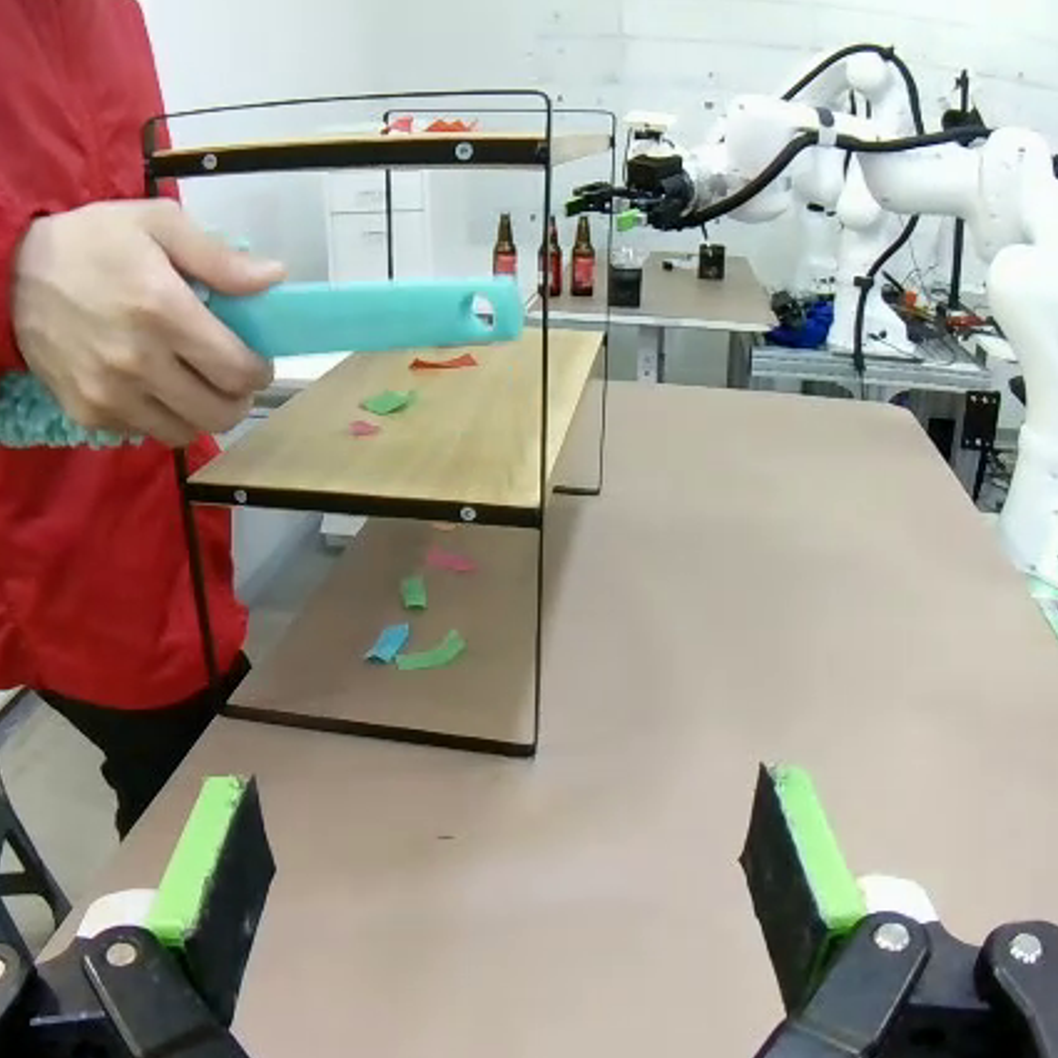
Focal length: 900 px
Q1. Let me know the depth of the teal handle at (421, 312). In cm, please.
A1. Close to 35.0 cm.

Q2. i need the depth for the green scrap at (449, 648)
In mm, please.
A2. 629 mm from the camera.

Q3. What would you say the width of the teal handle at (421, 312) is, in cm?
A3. Best guess: 2.7 cm.

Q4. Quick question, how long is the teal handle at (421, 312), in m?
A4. Around 0.121 m, longest side.

